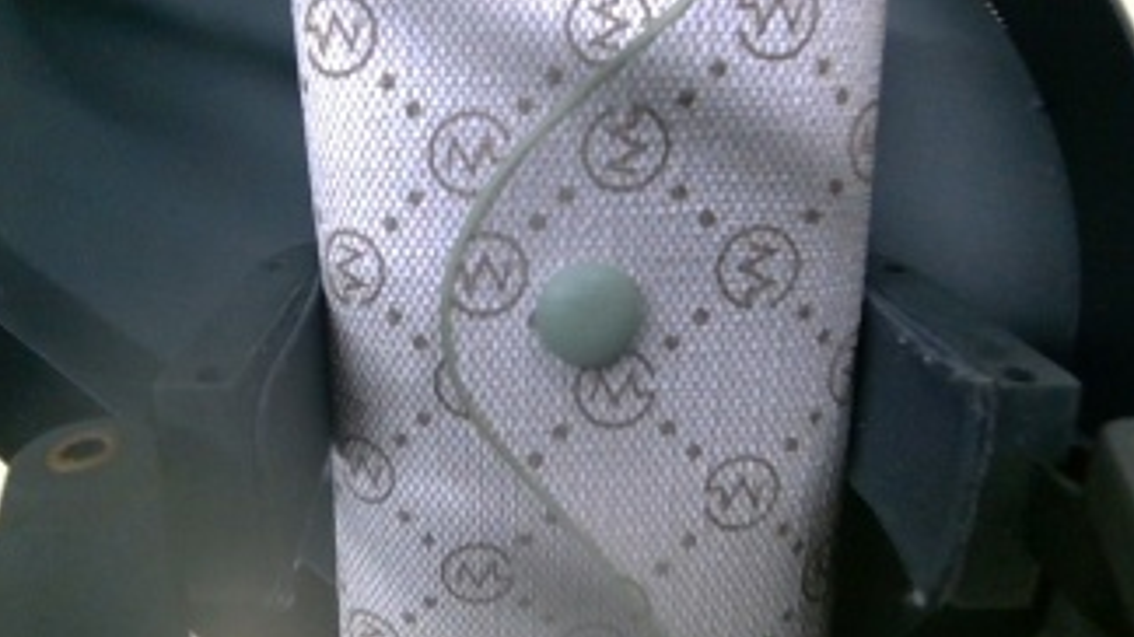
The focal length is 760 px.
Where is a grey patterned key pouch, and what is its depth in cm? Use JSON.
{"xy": [586, 47], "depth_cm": 7.1}
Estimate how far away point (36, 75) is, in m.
0.188
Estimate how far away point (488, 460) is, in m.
0.080
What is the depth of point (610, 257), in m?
0.075
